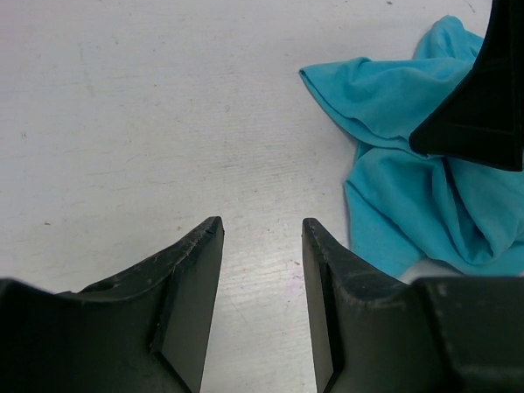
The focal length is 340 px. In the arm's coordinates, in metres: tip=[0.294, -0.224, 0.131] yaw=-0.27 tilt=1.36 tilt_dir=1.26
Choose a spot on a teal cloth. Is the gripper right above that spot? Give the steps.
Teal cloth: at (486, 221)
Going straight down, the gripper lands at: (238, 279)
Gap right in the image ≈ 0.181 m
Gap up in the image ≈ 0.042 m
Image right, in the arm's axes = (cos(yaw), sin(yaw)) = (cos(-0.27), sin(-0.27)) = (0.964, -0.267)
Image up, in the arm's axes = (-sin(yaw), cos(yaw)) = (0.267, 0.964)
Move = gap right × image right + gap up × image up = 0.181 × (0.964, -0.267) + 0.042 × (0.267, 0.964) = (0.186, -0.008) m
Goal = tip + move = (0.294, -0.224) + (0.186, -0.008) = (0.480, -0.232) m
Length of the move = √(0.186² + (-0.008)²) = 0.186 m
Lined up (within 0.02 m)? 0.186 ≥ 0.02, so no
